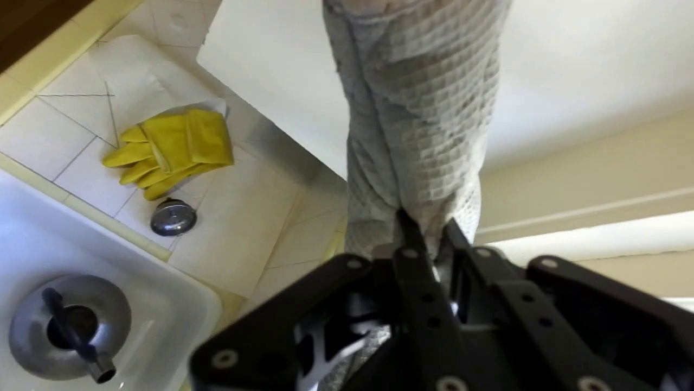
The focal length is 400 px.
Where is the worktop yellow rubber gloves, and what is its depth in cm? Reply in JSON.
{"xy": [187, 144], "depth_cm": 77.4}
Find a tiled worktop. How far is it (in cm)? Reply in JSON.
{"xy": [38, 131], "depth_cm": 67.0}
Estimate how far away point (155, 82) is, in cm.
74.8
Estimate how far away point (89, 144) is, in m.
0.708
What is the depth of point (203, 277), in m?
0.774
